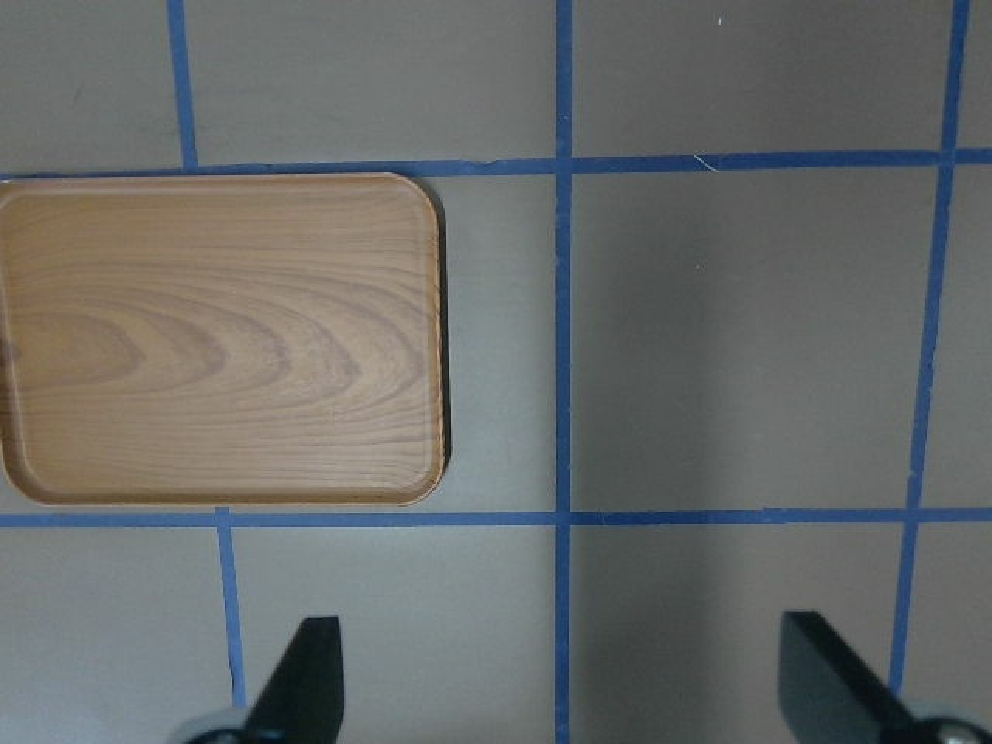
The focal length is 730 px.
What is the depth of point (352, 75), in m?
0.45
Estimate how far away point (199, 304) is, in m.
0.48
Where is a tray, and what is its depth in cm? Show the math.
Position in the image: (222, 340)
Endpoints: (222, 177), (222, 502)
Size in pixels = 502 - 177 = 325 px
Real size ~ 22.2 cm
Depth = focal length * real size / size in pixels = 730 * 22.2 / 325 = 49.9 cm
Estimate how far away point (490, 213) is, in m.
0.47
